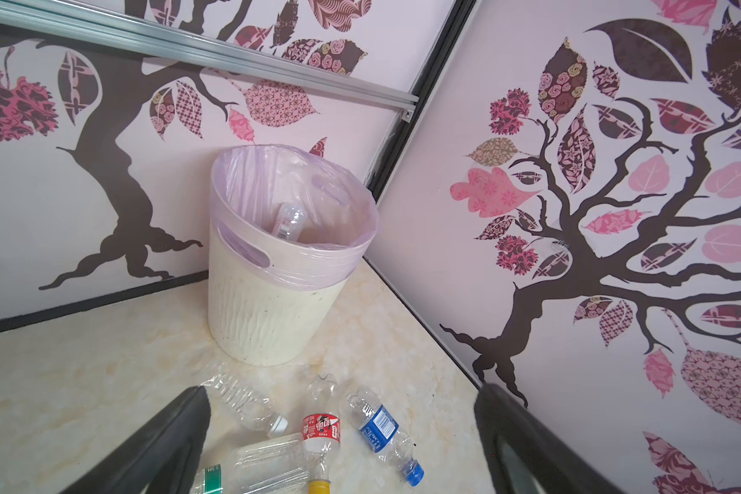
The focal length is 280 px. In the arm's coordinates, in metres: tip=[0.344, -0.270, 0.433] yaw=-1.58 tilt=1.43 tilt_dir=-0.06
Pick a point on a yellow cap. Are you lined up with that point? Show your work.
Yellow cap: pixel (320, 487)
Going straight down, the gripper lands: below the image
Offset right in the image: about 0.107 m
Offset up in the image: about 0.091 m
Image right, in the arm's axes = (cos(yaw), sin(yaw)) = (cos(-1.58), sin(-1.58)) = (-0.009, -1.000)
Image up, in the arm's axes = (-sin(yaw), cos(yaw)) = (1.000, -0.009)
Move = offset right * image right + offset up * image up = 0.107 * (-0.009, -1.000) + 0.091 * (1.000, -0.009) = (0.090, -0.108) m
Goal = tip + move = (0.344, -0.270) + (0.090, -0.108) = (0.434, -0.378) m
Length of the move = sqrt(0.090^2 + (-0.108)^2) = 0.141 m
Lined up (within 0.02 m)? 0.141 >= 0.02, so no
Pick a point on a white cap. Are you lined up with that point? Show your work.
White cap: pixel (280, 423)
Going straight down, the gripper lands: below the image
Offset right in the image: about 0.042 m
Offset up in the image: about 0.162 m
Image right, in the arm's axes = (cos(yaw), sin(yaw)) = (cos(-1.58), sin(-1.58)) = (-0.009, -1.000)
Image up, in the arm's axes = (-sin(yaw), cos(yaw)) = (1.000, -0.009)
Move = offset right * image right + offset up * image up = 0.042 * (-0.009, -1.000) + 0.162 * (1.000, -0.009) = (0.162, -0.043) m
Goal = tip + move = (0.344, -0.270) + (0.162, -0.043) = (0.506, -0.313) m
Length of the move = sqrt(0.162^2 + (-0.043)^2) = 0.168 m
Lined up (within 0.02 m)? 0.168 >= 0.02, so no
